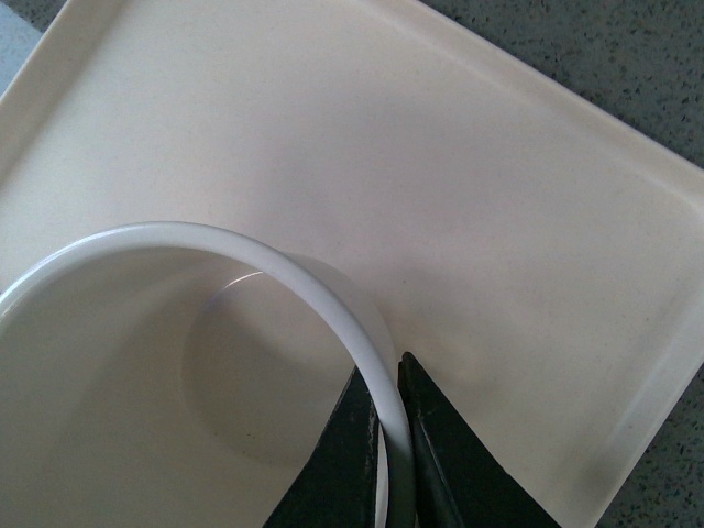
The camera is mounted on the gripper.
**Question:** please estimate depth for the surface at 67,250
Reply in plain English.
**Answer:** Somewhere near 7.8cm.

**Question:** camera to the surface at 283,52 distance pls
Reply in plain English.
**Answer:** Somewhere near 19.6cm.

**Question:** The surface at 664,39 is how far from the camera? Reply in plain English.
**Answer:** 18.9cm or so.

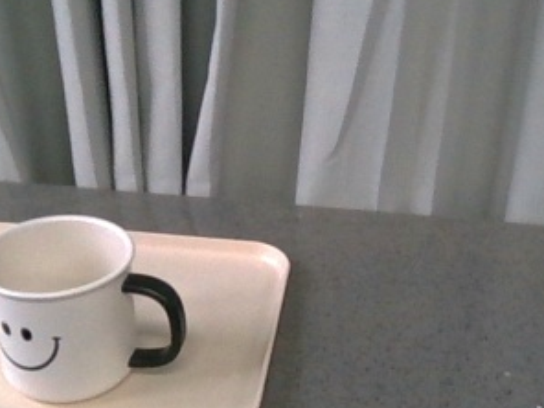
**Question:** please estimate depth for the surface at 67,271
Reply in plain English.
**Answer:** Somewhere near 49.2cm.

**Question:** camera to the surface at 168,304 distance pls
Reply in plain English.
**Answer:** Somewhere near 43.4cm.

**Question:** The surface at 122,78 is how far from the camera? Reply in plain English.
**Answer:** 66.3cm or so.

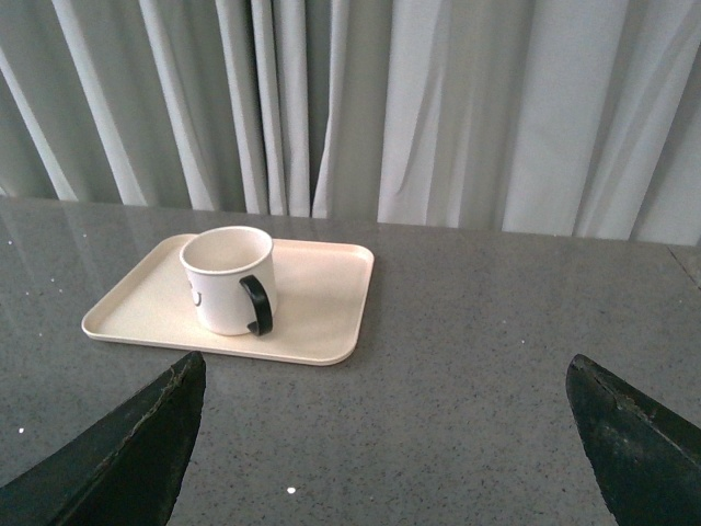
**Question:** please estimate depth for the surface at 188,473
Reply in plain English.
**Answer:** Somewhere near 33.5cm.

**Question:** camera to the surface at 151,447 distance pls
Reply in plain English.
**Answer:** Somewhere near 7.6cm.

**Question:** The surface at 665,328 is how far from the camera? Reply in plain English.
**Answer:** 47.3cm or so.

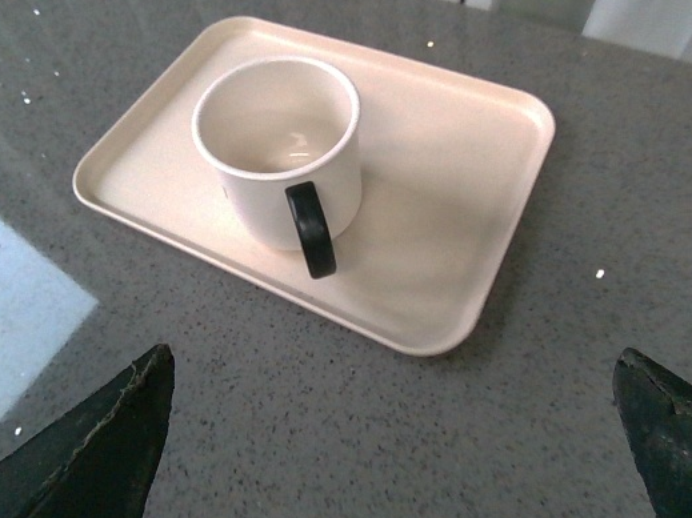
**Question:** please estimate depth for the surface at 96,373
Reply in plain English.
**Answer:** Somewhere near 32.0cm.

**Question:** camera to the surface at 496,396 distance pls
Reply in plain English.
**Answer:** Somewhere near 29.4cm.

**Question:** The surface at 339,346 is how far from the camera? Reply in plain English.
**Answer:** 31.6cm or so.

